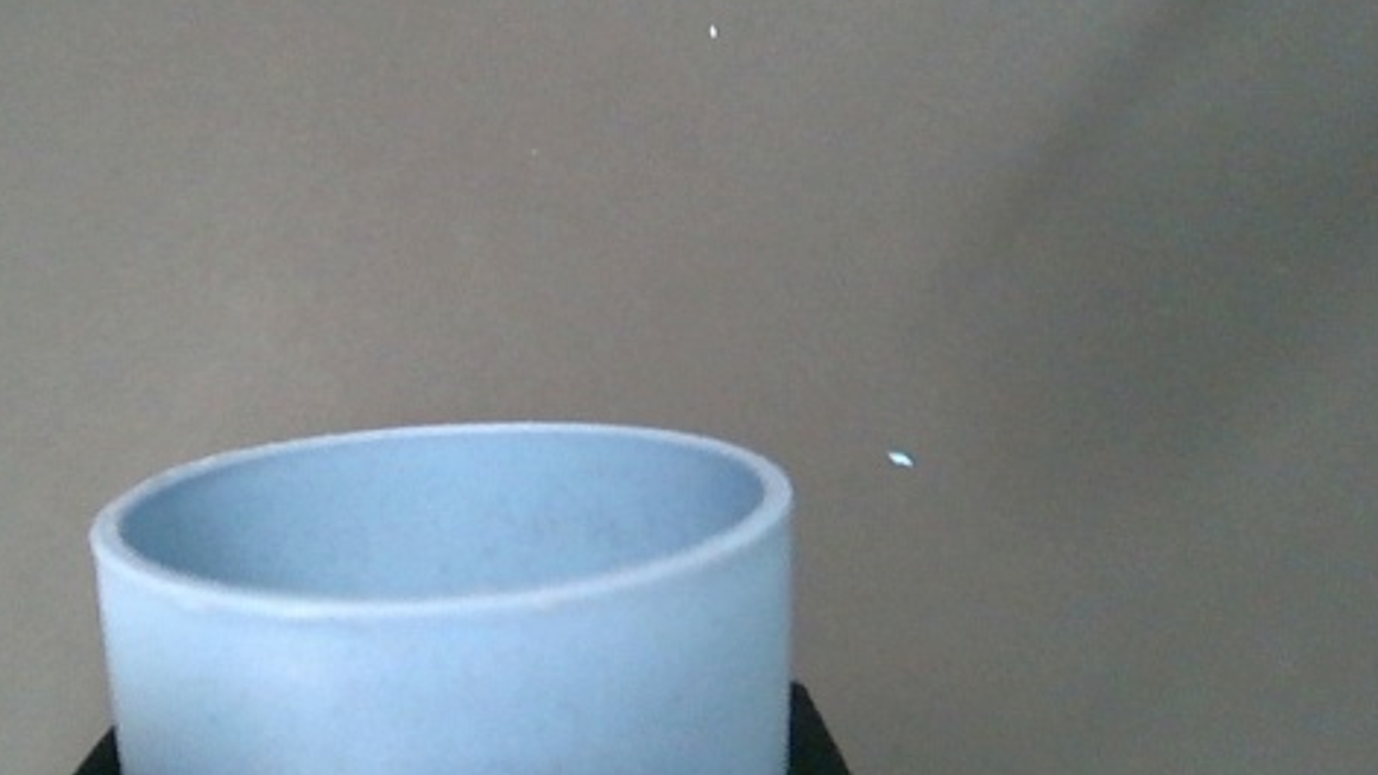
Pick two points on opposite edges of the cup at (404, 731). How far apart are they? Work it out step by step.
Real size ~ 6.8 cm
Edges: (118, 731), (785, 731)
Apparent size = 785 - 118 = 667 px
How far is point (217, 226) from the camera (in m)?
0.42
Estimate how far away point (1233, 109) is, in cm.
36.1
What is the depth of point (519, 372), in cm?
41.3
